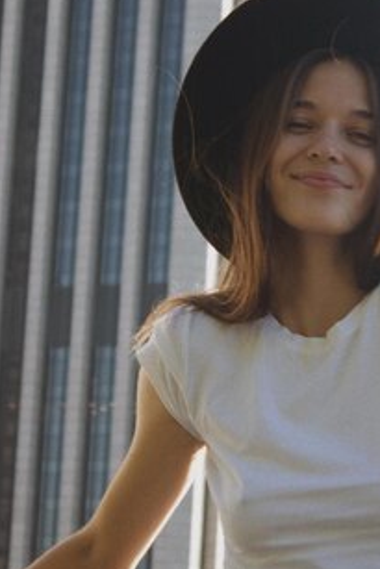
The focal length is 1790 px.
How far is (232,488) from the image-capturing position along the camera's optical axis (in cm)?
256

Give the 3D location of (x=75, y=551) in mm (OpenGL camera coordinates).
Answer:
(-195, -452, -3020)

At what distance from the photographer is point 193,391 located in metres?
2.71

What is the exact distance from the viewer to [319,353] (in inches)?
101

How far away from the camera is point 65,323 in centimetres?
5343

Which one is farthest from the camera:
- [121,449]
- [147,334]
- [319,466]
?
[121,449]

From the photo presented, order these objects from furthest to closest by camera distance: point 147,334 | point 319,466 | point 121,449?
point 121,449, point 147,334, point 319,466

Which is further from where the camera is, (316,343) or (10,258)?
(10,258)

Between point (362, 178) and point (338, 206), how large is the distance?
58 mm

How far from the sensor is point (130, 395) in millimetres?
52564

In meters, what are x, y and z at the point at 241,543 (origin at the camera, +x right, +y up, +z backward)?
(0.07, -0.37, -2.51)

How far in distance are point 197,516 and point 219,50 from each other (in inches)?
1946

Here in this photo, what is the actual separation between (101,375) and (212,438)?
5023 centimetres

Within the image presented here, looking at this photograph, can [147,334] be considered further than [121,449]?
No

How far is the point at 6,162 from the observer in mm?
54619

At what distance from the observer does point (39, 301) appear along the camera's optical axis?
53.5 meters

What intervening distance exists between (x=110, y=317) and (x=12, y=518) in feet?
21.5

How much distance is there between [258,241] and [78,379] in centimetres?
5020

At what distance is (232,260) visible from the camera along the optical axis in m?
2.81

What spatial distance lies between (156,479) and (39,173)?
51.6 m

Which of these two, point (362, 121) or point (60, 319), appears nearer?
point (362, 121)

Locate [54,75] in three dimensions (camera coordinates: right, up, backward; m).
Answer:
(-4.10, 6.35, -54.44)

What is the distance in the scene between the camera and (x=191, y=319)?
2764 mm
